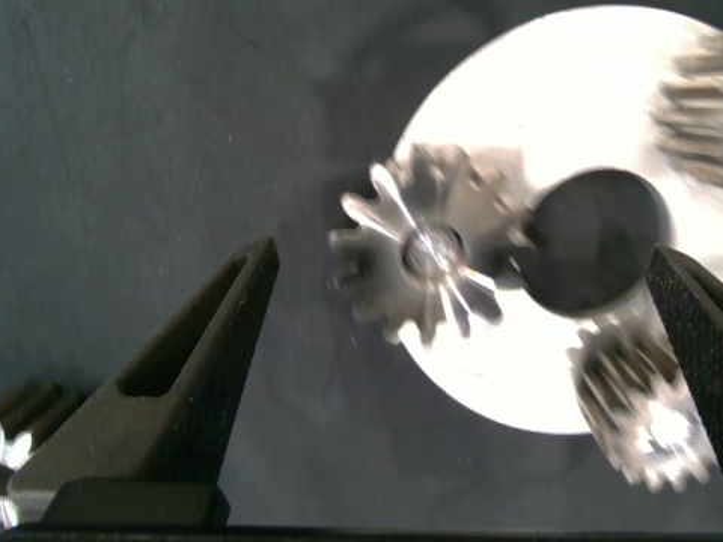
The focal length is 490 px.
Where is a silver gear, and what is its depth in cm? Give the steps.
Pixel: (637, 404)
Edges: (607, 331), (668, 483)
Apparent size = sqrt((668 - 607)**2 + (483 - 331)**2) = 164 px
Physical size ~ 5.2 cm
Depth = focal length * physical size / apparent size = 490 * 5.2 / 164 = 15.5 cm
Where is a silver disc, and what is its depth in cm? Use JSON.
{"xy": [544, 104], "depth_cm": 14.2}
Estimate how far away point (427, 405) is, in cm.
18.0
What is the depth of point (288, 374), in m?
0.174
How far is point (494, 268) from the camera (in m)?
0.129
